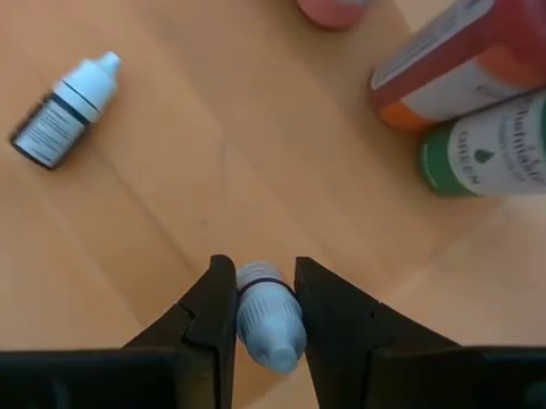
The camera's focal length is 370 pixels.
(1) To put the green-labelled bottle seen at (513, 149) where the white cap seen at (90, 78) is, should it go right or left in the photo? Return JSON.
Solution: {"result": "left"}
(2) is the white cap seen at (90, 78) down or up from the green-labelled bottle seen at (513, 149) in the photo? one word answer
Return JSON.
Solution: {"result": "up"}
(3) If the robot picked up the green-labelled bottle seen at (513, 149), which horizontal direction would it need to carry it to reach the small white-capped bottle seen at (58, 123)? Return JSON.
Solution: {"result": "left"}
